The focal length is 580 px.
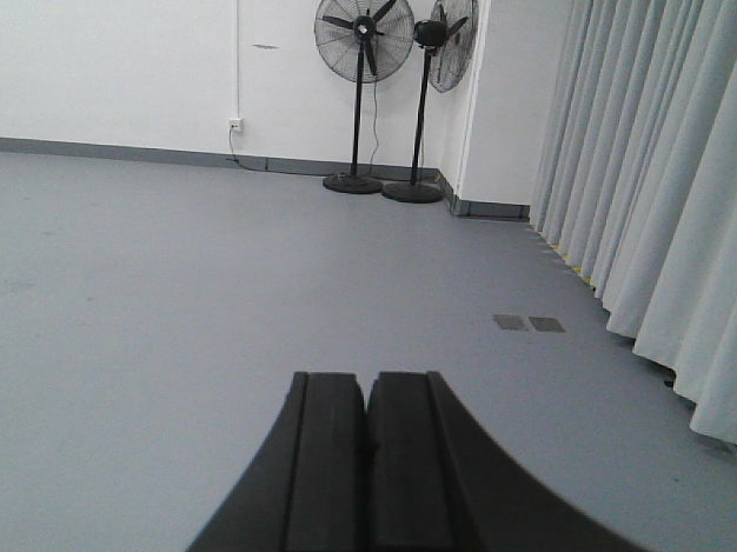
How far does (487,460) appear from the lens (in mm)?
97

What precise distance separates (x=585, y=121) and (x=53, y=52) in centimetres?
322.9

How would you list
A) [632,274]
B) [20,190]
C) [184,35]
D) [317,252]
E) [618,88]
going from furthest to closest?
[184,35]
[20,190]
[317,252]
[618,88]
[632,274]

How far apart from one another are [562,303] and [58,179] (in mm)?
2867

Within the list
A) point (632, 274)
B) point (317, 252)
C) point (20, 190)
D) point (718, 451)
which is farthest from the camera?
point (20, 190)

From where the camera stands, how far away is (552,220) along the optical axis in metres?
2.892

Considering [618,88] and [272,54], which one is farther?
[272,54]

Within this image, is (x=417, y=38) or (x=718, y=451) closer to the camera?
(x=718, y=451)

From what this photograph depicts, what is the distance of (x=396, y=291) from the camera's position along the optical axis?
2.341m

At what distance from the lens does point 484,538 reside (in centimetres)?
7.8

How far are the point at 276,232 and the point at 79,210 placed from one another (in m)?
1.006

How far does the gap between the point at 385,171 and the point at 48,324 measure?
2510 mm

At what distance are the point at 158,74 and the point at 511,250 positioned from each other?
251.8cm

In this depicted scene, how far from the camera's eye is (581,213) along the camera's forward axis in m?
2.575

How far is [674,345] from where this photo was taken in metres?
1.850

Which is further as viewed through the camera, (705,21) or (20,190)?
(20,190)

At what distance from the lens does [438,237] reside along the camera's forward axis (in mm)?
2984

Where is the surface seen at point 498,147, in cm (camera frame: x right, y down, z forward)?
(71.8, -70.8, 319.4)

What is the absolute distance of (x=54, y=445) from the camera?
139.5 centimetres

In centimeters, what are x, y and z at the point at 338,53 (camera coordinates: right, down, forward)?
(-18.7, -140.7, 364.7)

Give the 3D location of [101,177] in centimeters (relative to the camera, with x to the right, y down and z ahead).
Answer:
(-160.6, -59.8, 351.7)

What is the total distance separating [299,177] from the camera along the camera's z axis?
3870mm

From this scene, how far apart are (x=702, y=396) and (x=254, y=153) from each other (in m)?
3.098
